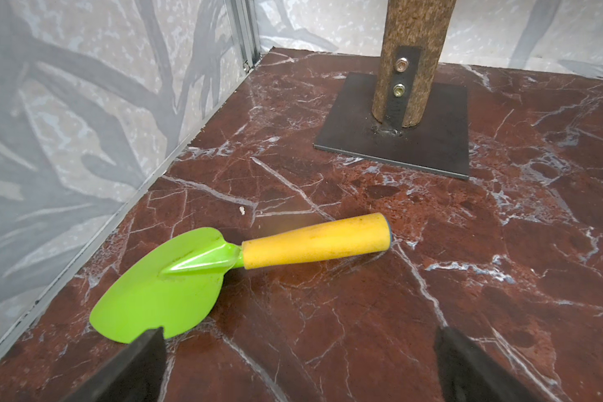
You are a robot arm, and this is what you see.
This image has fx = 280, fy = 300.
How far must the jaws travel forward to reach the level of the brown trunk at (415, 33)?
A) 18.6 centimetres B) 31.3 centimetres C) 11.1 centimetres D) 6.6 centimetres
A) 18.6 centimetres
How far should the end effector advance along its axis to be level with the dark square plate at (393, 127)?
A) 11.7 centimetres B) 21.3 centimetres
B) 21.3 centimetres
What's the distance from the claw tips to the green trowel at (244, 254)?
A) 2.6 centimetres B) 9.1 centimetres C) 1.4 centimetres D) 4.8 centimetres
B) 9.1 centimetres
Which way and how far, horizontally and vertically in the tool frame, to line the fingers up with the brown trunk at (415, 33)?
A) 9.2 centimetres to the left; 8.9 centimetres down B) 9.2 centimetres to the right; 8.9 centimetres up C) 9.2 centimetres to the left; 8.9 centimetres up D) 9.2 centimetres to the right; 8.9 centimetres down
B) 9.2 centimetres to the right; 8.9 centimetres up
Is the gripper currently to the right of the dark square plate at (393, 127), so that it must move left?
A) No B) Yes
A) No
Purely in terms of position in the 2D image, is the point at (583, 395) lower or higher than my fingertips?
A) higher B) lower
B) lower
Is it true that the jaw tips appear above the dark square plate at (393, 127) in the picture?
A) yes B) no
B) no
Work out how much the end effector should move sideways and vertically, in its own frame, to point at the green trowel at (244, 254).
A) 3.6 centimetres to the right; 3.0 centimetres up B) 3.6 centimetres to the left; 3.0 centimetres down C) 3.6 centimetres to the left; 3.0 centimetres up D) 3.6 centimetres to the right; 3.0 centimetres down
B) 3.6 centimetres to the left; 3.0 centimetres down
